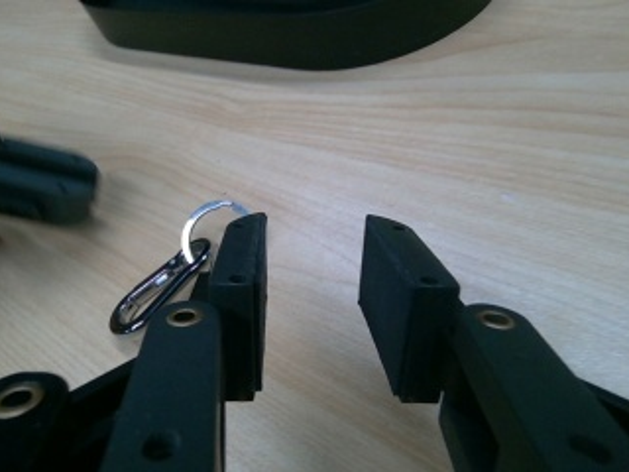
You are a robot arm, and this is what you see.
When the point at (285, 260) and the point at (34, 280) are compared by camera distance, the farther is the point at (34, 280).
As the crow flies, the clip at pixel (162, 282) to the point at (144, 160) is 7.9 centimeters.
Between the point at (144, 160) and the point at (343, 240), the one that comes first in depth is the point at (343, 240).
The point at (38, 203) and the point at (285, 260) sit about 10.7 centimeters from each other.
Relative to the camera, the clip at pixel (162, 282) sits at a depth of 16.3 centimeters.
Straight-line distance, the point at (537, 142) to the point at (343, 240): 7.8 centimeters.
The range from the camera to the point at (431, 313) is 7.4 centimeters.
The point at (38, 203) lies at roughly 16.8 centimeters from the camera.
